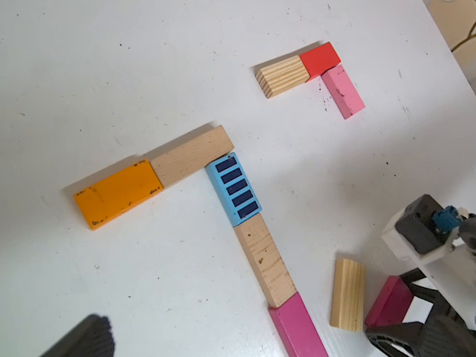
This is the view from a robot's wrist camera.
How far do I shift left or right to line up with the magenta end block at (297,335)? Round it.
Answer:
Right by 1 inch
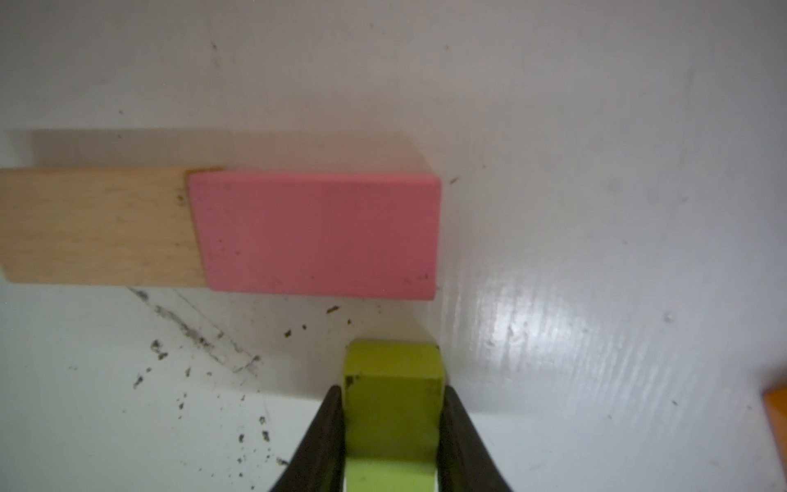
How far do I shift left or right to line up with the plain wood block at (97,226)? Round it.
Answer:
Left by 3 inches
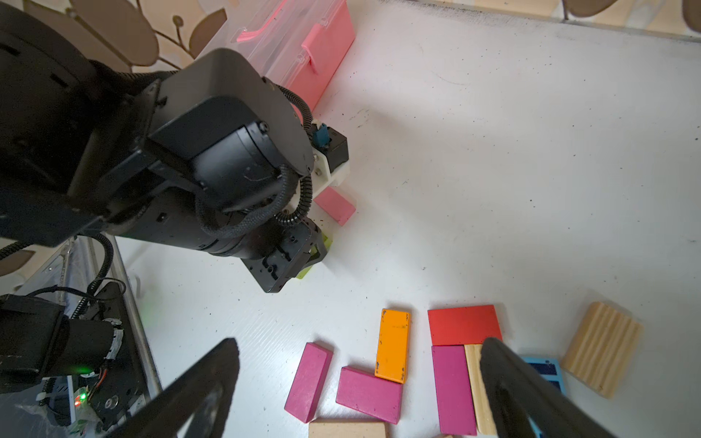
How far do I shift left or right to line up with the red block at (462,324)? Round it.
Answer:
Right by 4 inches
